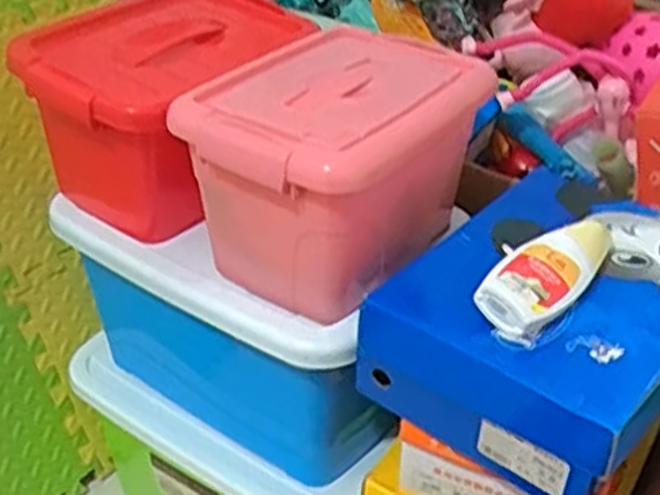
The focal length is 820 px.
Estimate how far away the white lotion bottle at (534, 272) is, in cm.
62.5
